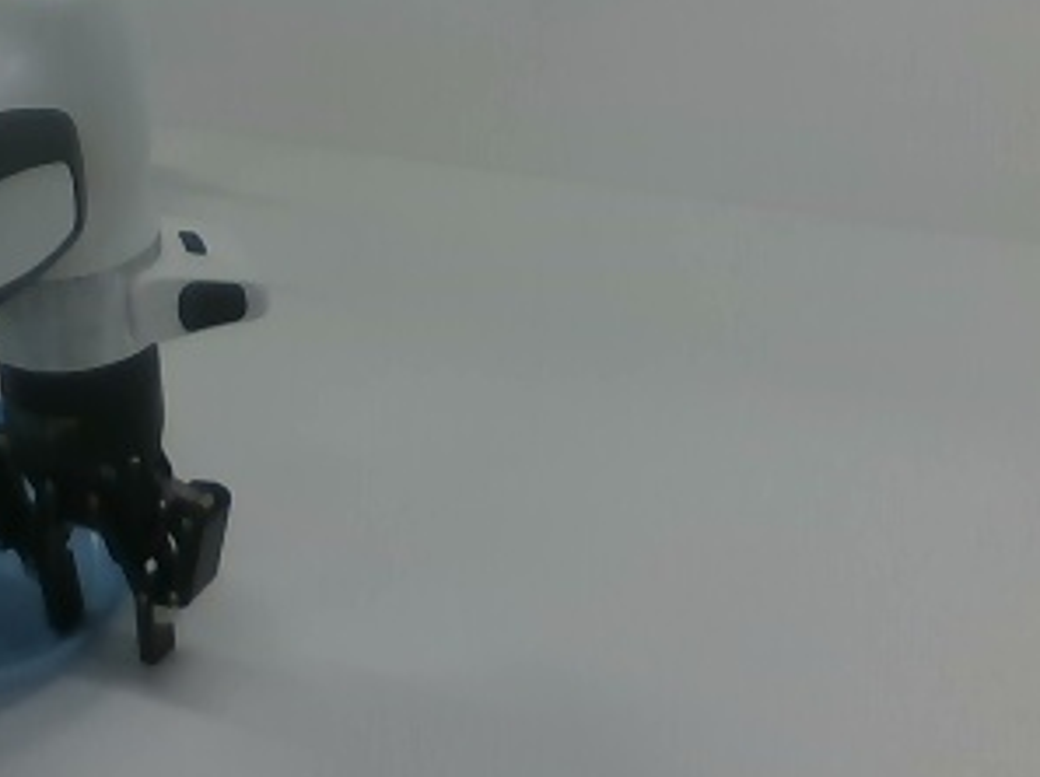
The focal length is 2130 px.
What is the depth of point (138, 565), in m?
0.99
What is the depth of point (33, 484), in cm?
100.7
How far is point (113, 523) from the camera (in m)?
0.98
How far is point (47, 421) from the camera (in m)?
0.94
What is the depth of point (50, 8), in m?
0.85
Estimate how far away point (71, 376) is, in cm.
94.4
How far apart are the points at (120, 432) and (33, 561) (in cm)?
11.5
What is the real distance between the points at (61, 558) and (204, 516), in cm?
11.1
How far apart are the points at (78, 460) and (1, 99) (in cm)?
19.1
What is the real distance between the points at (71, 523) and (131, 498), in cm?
4.4
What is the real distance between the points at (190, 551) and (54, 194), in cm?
20.7
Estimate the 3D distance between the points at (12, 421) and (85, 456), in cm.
3.8
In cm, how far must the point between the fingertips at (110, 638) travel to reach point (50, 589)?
3.9
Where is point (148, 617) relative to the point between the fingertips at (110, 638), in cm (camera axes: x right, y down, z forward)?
2.0, -1.7, -3.8
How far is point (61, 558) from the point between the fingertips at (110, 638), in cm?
4.7
